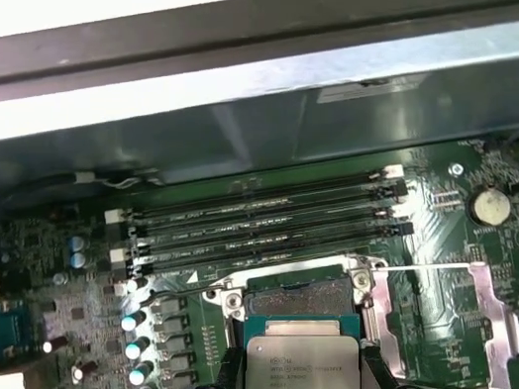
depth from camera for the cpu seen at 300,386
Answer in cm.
14.8 cm
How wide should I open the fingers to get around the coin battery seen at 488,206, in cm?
2.3 cm
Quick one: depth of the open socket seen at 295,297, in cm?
21.4 cm
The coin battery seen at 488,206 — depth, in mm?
214 mm
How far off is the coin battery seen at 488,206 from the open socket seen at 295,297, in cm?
11.7 cm
